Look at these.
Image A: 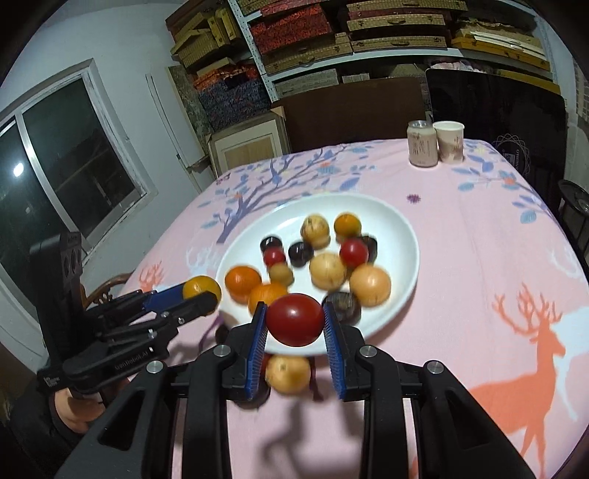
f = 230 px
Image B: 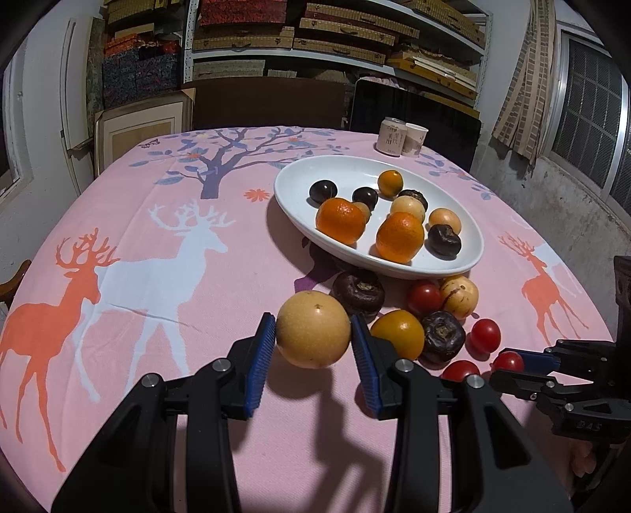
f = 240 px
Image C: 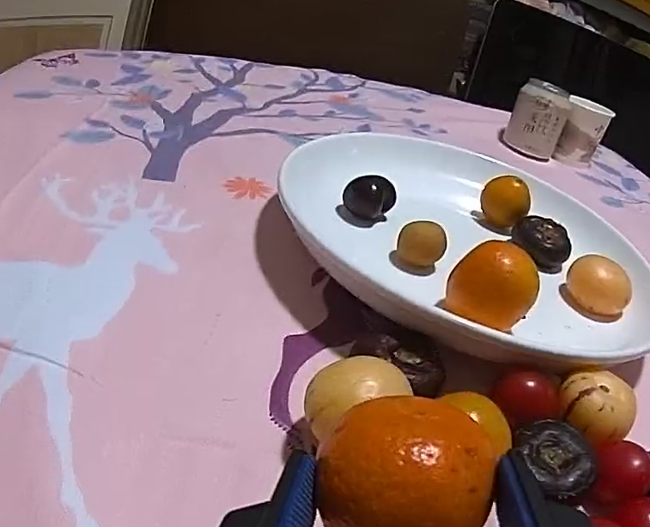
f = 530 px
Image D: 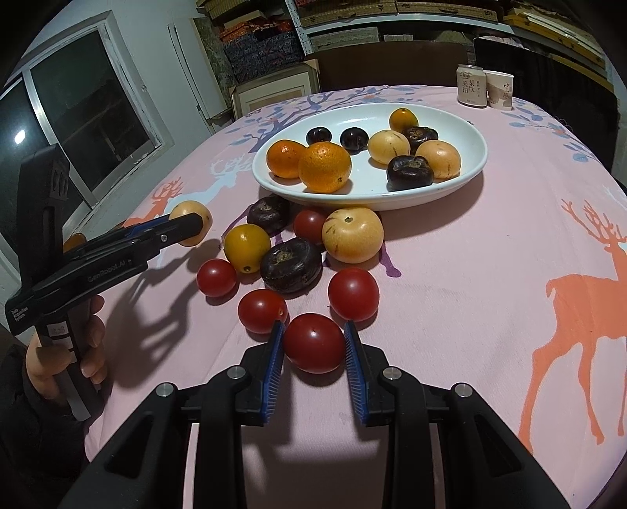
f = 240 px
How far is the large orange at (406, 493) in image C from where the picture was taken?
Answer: The camera is 0.101 m from the large orange at (406, 493) in image C.
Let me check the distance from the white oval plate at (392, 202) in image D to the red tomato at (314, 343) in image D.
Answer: Approximately 0.105 m.
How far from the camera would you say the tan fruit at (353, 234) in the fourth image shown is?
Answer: Somewhere near 0.147 m.
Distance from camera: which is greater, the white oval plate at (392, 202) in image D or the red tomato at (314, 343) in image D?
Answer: The white oval plate is the more distant one.
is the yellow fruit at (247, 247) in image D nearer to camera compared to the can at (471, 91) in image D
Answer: yes
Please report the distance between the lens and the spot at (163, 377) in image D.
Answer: 0.145 m.
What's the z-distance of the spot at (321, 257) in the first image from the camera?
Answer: Roughly 0.252 m.
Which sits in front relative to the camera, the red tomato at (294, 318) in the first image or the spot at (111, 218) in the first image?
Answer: The red tomato at (294, 318) in the first image.
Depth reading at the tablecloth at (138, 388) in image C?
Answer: Somewhere near 0.194 m.
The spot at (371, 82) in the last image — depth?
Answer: 0.994 m from the camera.
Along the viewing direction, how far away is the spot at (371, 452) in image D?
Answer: Around 0.090 m.
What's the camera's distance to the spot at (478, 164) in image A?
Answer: Around 0.340 m.
